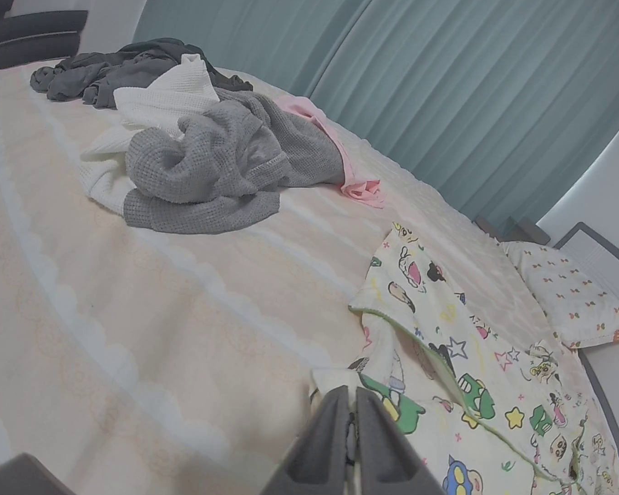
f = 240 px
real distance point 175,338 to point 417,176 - 1489mm
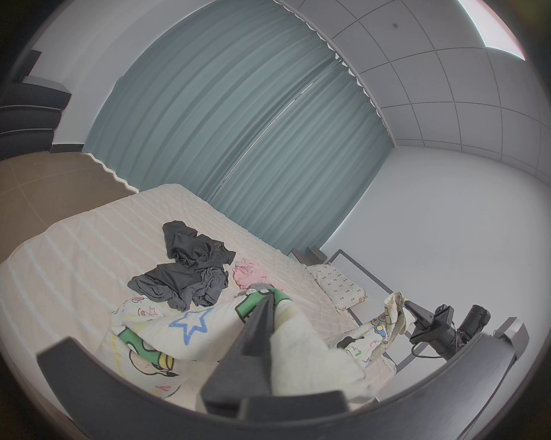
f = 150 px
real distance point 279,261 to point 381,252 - 1149mm
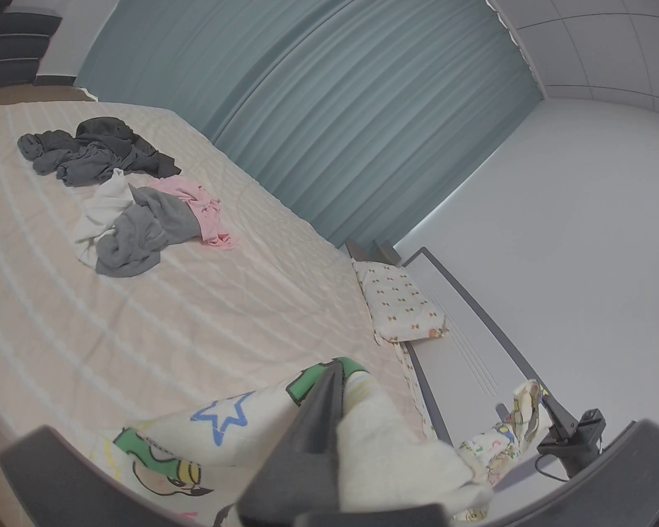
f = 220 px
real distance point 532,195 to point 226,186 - 1742mm
